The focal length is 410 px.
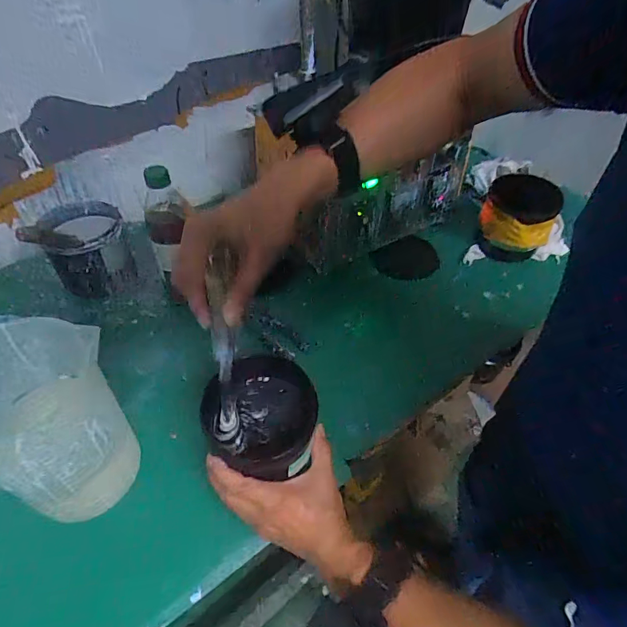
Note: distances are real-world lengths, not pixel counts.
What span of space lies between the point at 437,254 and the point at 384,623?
62.6 centimetres

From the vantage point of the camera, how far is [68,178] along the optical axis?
0.739 metres

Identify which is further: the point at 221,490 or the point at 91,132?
the point at 91,132

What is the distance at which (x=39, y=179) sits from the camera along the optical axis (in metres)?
0.715

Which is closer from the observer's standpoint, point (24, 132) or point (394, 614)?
point (394, 614)

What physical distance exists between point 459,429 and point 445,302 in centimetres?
24.3

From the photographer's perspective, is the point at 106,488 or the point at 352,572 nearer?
the point at 352,572

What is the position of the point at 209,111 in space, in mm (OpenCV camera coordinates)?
(-207, -403, 812)

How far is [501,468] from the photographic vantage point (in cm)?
59.2

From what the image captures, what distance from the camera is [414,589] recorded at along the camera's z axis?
355 mm

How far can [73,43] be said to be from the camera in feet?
2.231

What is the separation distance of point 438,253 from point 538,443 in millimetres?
382

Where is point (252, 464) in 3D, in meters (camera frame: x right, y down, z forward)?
(-0.064, 0.159, 0.436)

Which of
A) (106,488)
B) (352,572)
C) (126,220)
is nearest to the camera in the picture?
(352,572)

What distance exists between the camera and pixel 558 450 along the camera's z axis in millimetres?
572

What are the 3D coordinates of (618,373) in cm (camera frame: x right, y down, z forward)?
(40.7, 8.0, 55.7)

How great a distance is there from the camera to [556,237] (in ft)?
2.678

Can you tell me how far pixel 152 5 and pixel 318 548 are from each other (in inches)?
39.91

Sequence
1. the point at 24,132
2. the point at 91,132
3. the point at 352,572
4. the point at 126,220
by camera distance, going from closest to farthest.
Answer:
1. the point at 352,572
2. the point at 24,132
3. the point at 91,132
4. the point at 126,220

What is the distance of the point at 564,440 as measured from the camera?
1.887 feet

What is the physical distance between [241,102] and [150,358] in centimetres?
53.7

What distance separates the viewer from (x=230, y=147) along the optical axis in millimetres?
893

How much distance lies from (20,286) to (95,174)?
24.2 cm
